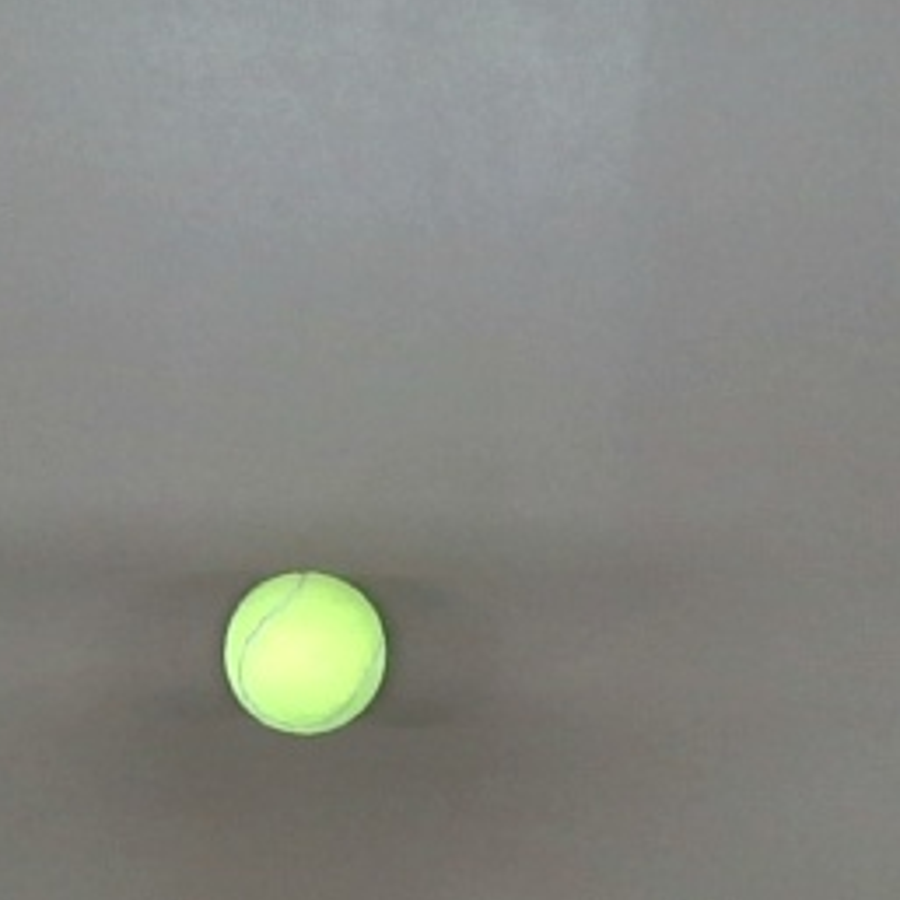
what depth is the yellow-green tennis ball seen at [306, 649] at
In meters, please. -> 0.536 meters
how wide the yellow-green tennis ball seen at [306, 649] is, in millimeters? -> 64 millimeters
